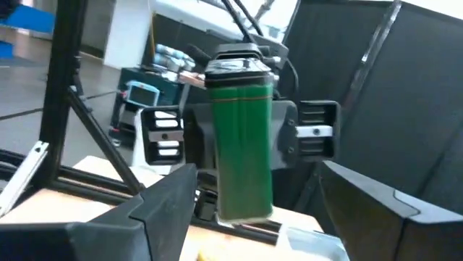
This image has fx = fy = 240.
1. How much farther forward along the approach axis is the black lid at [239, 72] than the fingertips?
Counting only the direction the gripper points, the black lid at [239, 72] is ahead of the jaw tips by 3.8 centimeters.
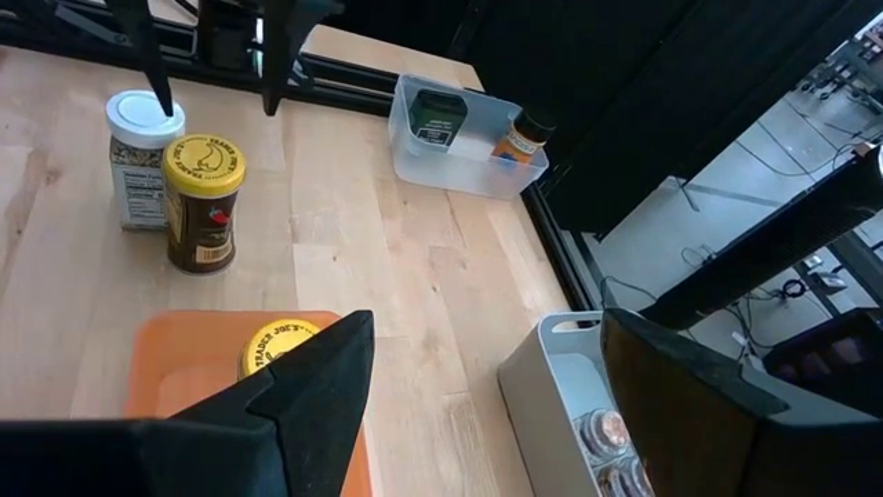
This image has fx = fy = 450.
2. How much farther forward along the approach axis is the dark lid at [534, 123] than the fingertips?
Counting only the direction the gripper points, the dark lid at [534, 123] is ahead of the jaw tips by 42.7 centimeters.
